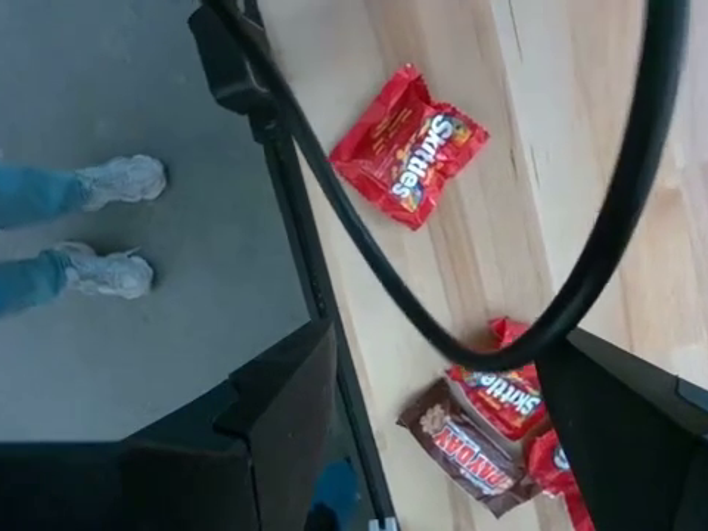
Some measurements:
1. Which half of the picture (left or right) would you mask so that the brown candy at pixel (488,474) disappears?
right
2. Which thirds line would the brown candy at pixel (488,474) have to cross the centre of the frame to reach: left or right?
left
